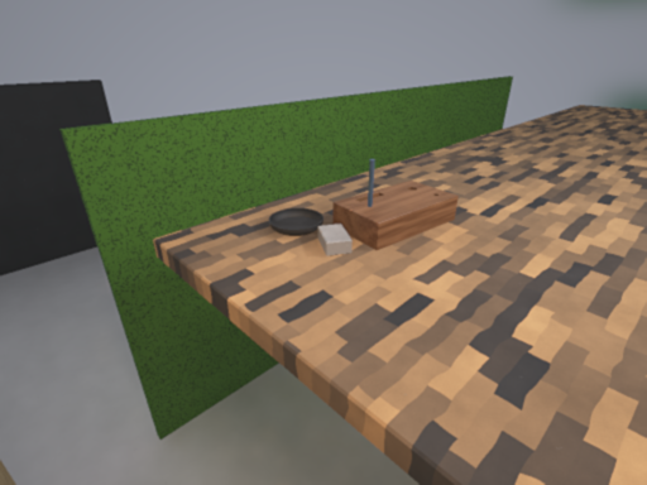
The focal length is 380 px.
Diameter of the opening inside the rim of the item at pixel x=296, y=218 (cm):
7.3
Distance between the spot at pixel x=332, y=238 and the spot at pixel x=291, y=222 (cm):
10.0
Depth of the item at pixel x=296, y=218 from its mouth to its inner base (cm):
1.1
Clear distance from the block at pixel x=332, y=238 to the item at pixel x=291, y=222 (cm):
0.9
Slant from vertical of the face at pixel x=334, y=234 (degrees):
90
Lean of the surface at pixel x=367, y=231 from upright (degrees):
0
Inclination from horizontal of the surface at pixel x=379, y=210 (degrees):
1
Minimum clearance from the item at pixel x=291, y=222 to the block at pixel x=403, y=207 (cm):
1.4
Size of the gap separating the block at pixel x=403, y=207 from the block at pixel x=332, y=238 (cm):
1.0
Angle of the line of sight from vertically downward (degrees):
63
